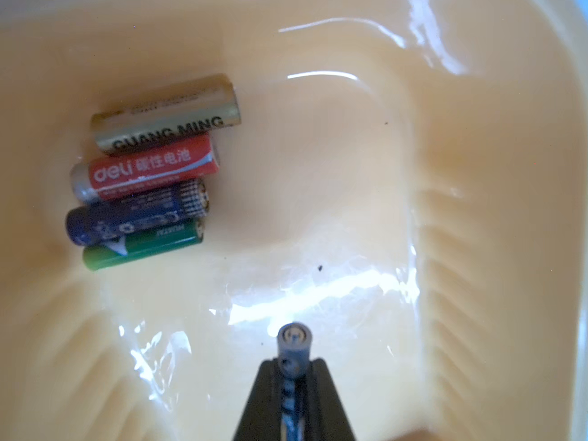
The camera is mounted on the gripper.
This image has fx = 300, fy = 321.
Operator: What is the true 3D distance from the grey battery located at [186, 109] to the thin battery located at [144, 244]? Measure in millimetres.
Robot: 49 mm
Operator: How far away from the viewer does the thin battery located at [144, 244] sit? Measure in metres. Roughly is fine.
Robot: 0.11 m
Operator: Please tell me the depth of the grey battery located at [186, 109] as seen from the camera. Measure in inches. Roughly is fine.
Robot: 4 in
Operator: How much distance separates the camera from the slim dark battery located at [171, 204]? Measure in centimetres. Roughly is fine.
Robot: 11 cm
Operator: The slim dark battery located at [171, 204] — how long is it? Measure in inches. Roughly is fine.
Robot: 2 in
